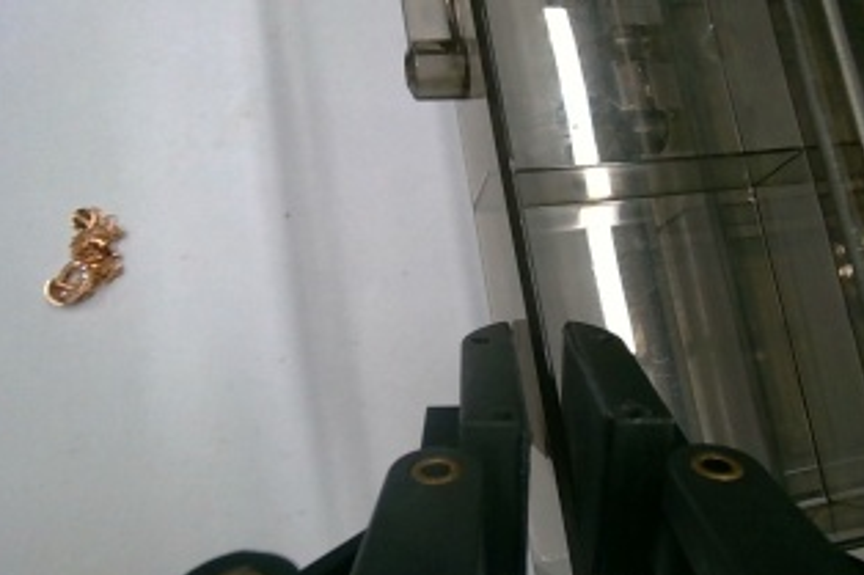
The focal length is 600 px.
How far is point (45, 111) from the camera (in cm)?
18.5
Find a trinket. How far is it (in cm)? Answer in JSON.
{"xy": [83, 257], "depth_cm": 17.7}
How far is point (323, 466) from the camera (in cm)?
18.0
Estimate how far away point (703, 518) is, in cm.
6.2
